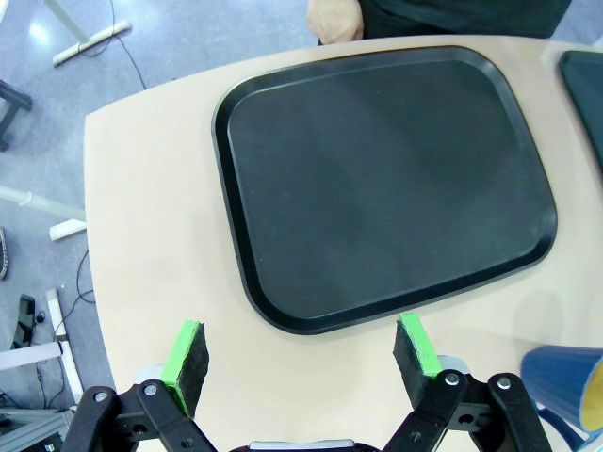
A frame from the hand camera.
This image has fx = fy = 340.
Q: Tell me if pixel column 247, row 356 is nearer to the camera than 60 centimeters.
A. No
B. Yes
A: B.
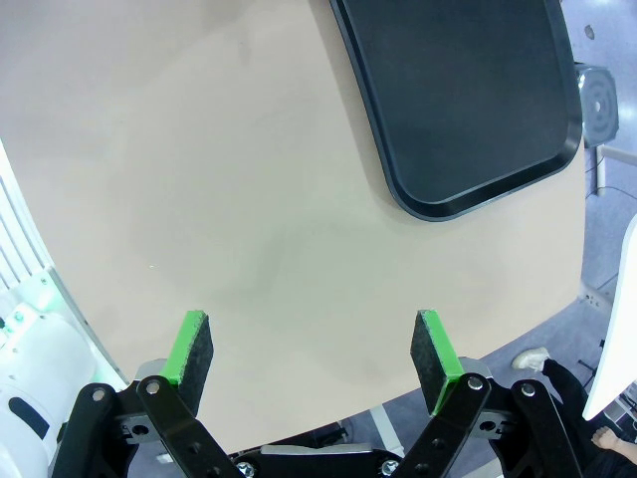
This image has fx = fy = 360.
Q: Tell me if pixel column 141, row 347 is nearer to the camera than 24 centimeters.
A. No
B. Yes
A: A.
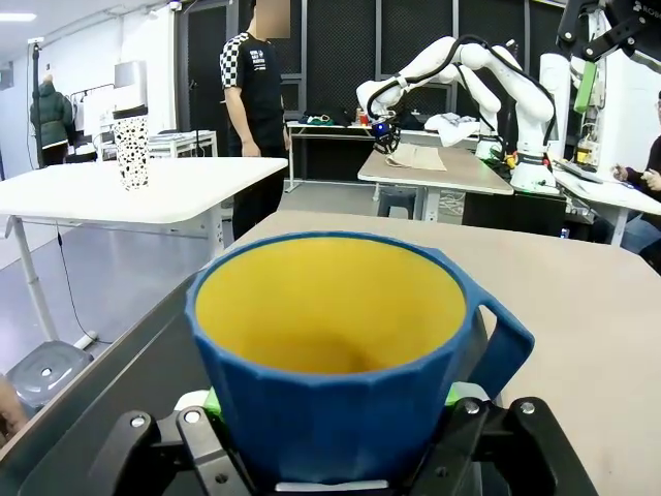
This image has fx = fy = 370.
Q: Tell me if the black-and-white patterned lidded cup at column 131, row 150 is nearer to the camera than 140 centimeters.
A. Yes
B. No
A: A.
